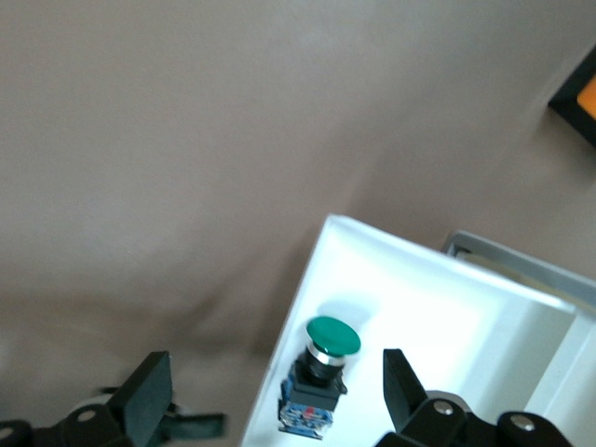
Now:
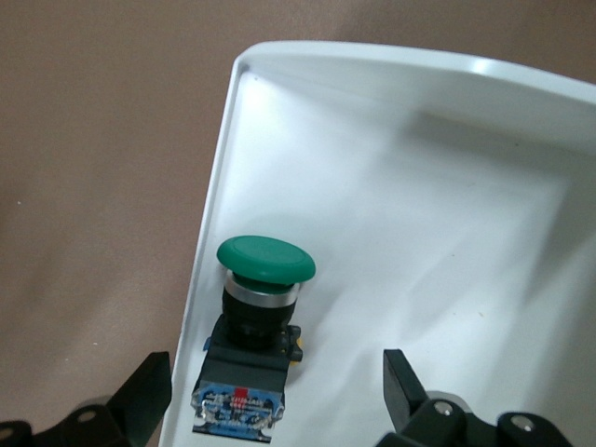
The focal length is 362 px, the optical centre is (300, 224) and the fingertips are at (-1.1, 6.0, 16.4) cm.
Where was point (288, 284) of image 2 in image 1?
[343, 354]
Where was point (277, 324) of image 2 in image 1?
[334, 373]
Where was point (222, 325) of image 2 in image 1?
[301, 369]
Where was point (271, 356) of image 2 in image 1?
[329, 390]
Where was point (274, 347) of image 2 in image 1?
[330, 385]
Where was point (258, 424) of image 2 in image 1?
[317, 428]
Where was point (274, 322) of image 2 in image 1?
[332, 372]
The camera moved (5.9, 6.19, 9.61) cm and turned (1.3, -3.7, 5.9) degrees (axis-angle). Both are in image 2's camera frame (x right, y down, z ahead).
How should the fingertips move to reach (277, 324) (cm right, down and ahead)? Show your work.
Same point in image 1: (334, 373)
Lens distortion: small
Corrected for the turn = (334, 373) rotated by (-1.3, 3.7, -5.9) degrees = (374, 379)
Shift in x = 374 − 277 = 97 px
Pixels from centre = 374 − 300 = 74 px
Depth = (focal length × move right − pixels from centre × move ahead) ÷ shift = (362 × 5.9 − 74 × 9.61) ÷ 97 = (2135.8 − 711.14) ÷ 97 = 1424.66 ÷ 97 = 14.7 cm
Right of the camera = (x − centre x) × depth ÷ focal length = (277 − 300) × 14.7 ÷ 362 = -0.9 cm
Down from the camera = (y − centre y) × depth ÷ focal length = (324 − 224) × 14.7 ÷ 362 = 4.1 cm
From the fingertips = (right, down, depth) − fingertips = (-0.9, 4.1, 14.7) − (-1.1, 6.0, 16.4) = (0.2, -1.9, -1.7) cm
Between the fingers? no
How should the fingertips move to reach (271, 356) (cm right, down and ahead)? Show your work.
Same point in image 1: (329, 390)
Lens distortion: small
Corrected for the turn = (329, 390) rotated by (-1.3, 3.7, -5.9) degrees = (371, 396)
Shift in x = 371 − 271 = 100 px
Pixels from centre = 371 − 300 = 71 px
Depth = (focal length × move right − pixels from centre × move ahead) ÷ shift = (362 × 5.9 − 71 × 9.61) ÷ 100 = (2135.8 − 682.31) ÷ 100 = 1453.49 ÷ 100 = 14.5 cm
Right of the camera = (x − centre x) × depth ÷ focal length = (271 − 300) × 14.5 ÷ 362 = -1.2 cm
Down from the camera = (y − centre y) × depth ÷ focal length = (356 − 224) × 14.5 ÷ 362 = 5.3 cm
From the fingertips = (right, down, depth) − fingertips = (-1.2, 5.3, 14.5) − (-1.1, 6.0, 16.4) = (-0.1, -0.7, -1.9) cm
Between the fingers? yes
